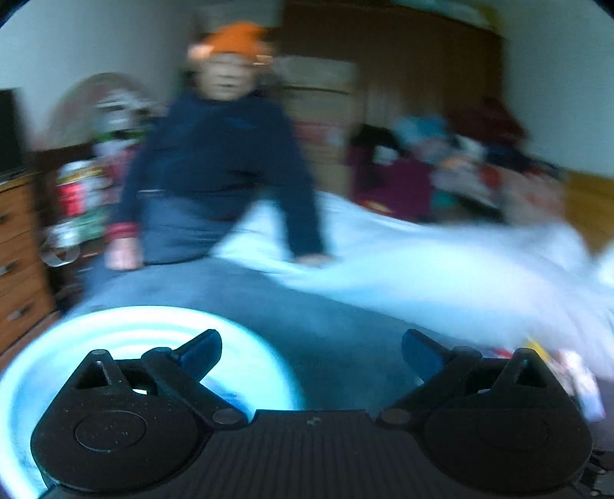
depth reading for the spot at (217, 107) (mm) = 687
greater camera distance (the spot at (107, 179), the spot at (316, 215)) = spot at (107, 179)
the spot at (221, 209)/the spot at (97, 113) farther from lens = spot at (97, 113)
